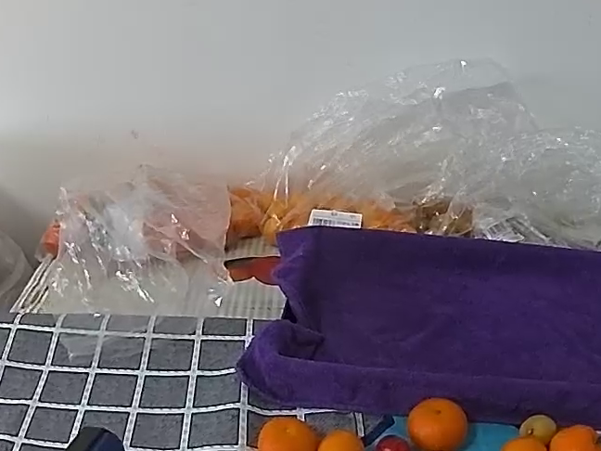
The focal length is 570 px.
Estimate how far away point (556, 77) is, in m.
0.633
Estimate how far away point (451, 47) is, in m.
0.608
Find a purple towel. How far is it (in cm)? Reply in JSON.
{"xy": [387, 322], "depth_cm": 49.2}
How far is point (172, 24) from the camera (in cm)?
56.9
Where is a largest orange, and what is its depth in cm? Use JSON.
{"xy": [439, 422], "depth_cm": 36.8}
